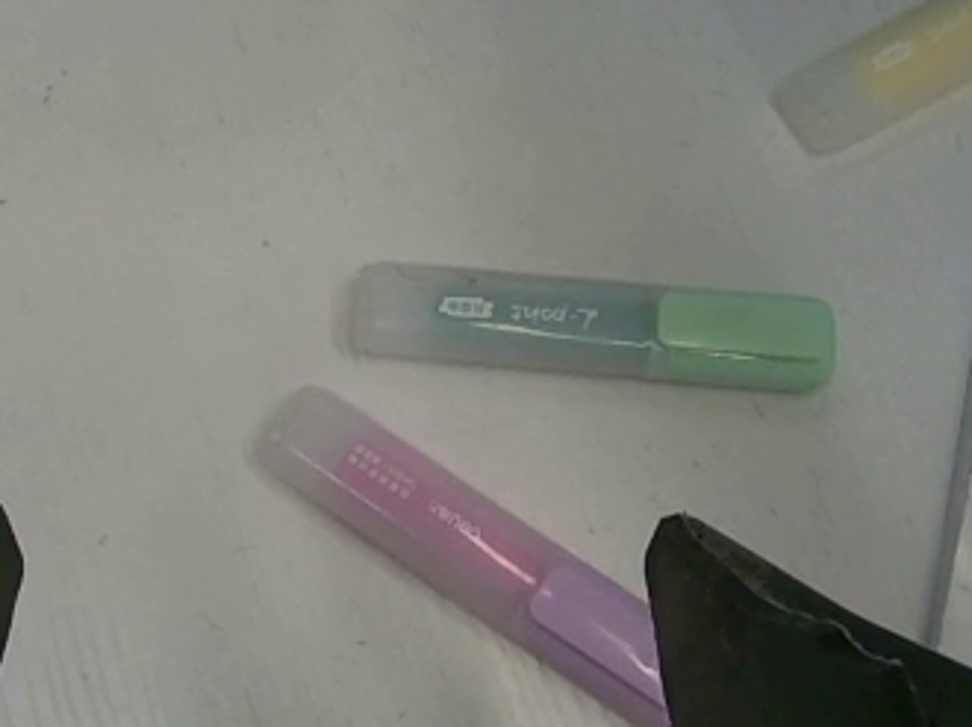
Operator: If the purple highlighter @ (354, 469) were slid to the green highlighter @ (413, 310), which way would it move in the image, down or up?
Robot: up
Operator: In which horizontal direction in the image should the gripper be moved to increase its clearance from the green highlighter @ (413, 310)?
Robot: left
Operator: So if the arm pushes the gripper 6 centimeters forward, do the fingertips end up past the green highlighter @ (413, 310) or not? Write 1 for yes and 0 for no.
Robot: 0
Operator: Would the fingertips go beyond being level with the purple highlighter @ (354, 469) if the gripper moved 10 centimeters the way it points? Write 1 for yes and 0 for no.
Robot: 1
